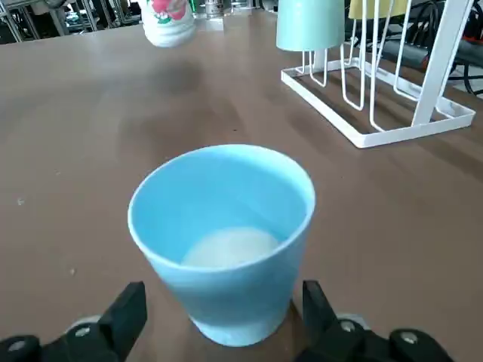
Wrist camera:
| move to the blue cup at pixel [216, 188] in tool frame | left 0.01 meters, up 0.05 meters, forward 0.01 meters |
| jaw alignment to the white bottle at pixel [168, 20] | left 0.08 meters, up 0.22 meters |
| the white bottle at pixel [168, 20] approach depth from the gripper tips | 0.21 meters |
